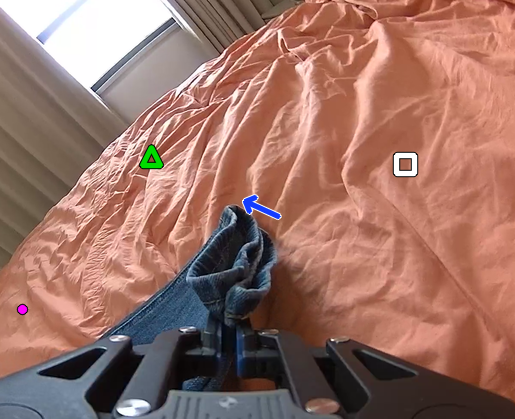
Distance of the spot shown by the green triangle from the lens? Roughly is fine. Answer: About 59 cm.
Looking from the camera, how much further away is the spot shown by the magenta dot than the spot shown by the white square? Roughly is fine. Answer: About 30 cm.
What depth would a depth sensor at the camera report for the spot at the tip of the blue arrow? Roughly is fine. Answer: About 35 cm.
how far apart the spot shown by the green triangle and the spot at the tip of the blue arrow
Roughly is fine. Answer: About 31 cm.
